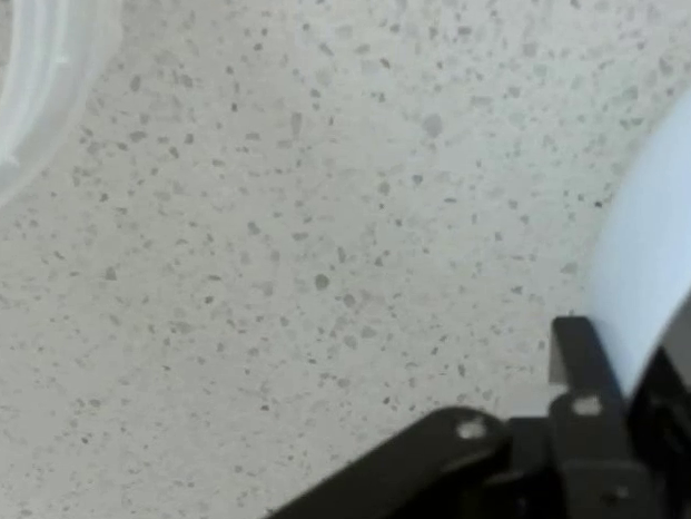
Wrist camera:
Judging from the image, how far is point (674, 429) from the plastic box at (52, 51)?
~116 mm

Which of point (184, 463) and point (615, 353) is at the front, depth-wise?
The nearer one is point (615, 353).

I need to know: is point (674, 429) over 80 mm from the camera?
yes

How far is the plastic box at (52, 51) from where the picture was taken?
The plastic box at (52, 51) sits about 141 mm away.

